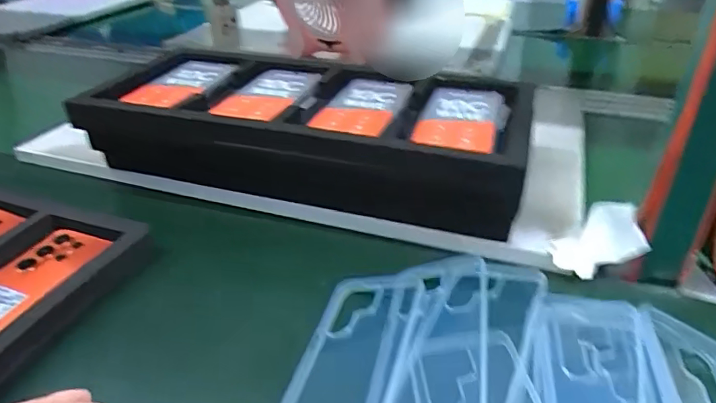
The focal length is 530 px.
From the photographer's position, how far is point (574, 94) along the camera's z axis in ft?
2.906

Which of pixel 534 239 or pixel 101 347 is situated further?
pixel 534 239

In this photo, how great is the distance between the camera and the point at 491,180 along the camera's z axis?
468 millimetres

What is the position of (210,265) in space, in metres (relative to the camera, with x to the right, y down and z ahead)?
(-0.147, 0.064, 0.526)

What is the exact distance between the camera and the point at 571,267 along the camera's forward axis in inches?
19.07

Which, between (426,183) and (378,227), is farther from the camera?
(378,227)

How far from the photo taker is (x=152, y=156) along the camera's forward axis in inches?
23.36

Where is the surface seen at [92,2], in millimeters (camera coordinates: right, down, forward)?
(-762, -572, 1516)

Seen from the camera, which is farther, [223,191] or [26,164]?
[26,164]

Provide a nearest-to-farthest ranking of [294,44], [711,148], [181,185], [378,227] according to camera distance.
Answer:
1. [711,148]
2. [378,227]
3. [181,185]
4. [294,44]

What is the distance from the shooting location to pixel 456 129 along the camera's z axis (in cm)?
53.6

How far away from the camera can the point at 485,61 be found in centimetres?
109.2

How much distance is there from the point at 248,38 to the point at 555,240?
921mm

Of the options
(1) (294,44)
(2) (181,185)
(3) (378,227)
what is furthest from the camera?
(1) (294,44)

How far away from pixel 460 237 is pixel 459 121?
4.90 inches

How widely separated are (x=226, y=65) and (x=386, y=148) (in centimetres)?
31.3

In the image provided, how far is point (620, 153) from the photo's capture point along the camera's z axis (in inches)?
30.57

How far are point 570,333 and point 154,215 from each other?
44.0 cm

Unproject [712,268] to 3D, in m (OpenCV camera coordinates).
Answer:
(0.330, 0.062, 0.491)

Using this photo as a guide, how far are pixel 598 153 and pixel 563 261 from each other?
0.364 meters

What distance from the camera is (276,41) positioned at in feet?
3.751

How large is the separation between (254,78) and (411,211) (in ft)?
0.900

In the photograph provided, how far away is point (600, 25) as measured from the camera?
124.5cm
